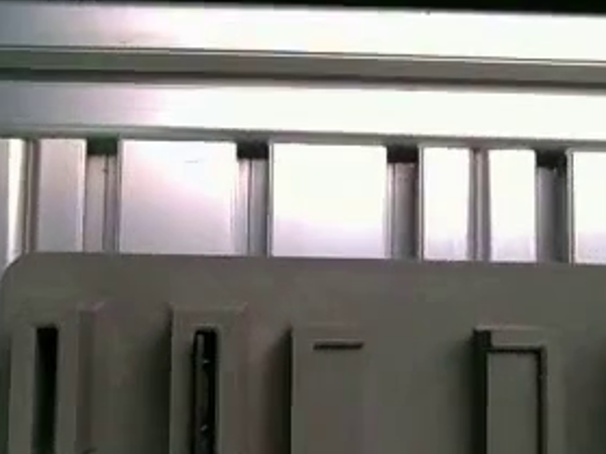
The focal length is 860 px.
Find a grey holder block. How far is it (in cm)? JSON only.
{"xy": [520, 376], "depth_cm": 20.9}
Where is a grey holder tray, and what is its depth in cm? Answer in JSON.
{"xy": [468, 452], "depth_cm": 21.6}
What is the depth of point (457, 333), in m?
0.218
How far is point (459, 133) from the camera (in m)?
0.228
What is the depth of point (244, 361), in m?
0.207
